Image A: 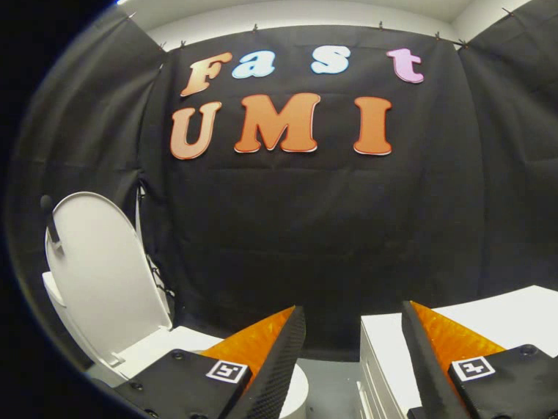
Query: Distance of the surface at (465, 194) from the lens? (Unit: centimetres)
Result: The surface at (465, 194) sits about 81.4cm away.
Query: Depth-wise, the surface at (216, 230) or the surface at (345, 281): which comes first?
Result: The surface at (345, 281), I think.
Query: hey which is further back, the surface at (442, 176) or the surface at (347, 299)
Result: The surface at (347, 299) is further.
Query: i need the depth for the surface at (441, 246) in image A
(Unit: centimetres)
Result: Approximately 86.2cm.
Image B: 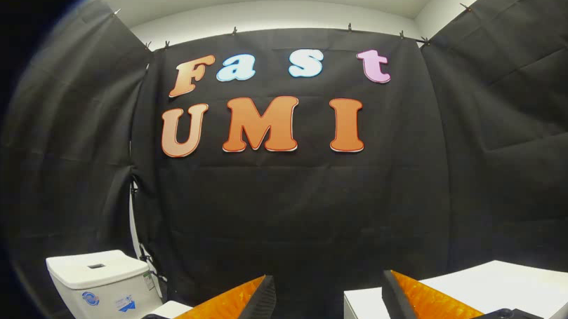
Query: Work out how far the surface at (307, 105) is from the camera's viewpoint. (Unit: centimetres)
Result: 117.6cm.
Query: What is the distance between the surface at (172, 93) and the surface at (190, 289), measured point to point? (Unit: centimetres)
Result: About 148.5cm apart.
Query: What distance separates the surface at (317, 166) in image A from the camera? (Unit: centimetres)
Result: Approximately 101.9cm.
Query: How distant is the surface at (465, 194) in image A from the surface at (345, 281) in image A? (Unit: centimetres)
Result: 71.8cm or so.
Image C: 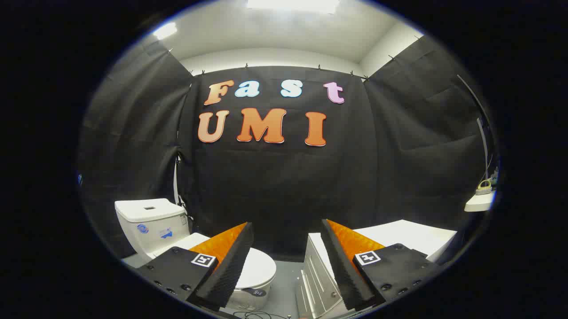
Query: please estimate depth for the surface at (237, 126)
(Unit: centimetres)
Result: Maybe 115.6cm.
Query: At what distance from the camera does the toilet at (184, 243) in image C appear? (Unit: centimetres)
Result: About 45.0cm from the camera.
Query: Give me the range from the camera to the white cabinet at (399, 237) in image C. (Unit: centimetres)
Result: I'd estimate 37.8cm.
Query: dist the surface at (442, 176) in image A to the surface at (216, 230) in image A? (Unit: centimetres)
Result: Around 111.7cm, point to point.
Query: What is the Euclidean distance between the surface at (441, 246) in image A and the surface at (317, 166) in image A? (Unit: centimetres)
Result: Close to 69.2cm.
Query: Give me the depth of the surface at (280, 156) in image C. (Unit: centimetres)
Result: Somewhere near 112.2cm.
